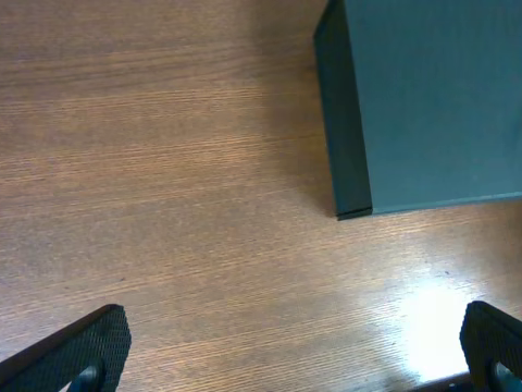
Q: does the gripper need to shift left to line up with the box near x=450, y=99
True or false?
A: False.
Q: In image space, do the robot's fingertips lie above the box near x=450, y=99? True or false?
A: False.
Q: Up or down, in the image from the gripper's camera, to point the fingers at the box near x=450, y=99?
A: up
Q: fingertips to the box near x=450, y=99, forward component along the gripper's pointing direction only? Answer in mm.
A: 209
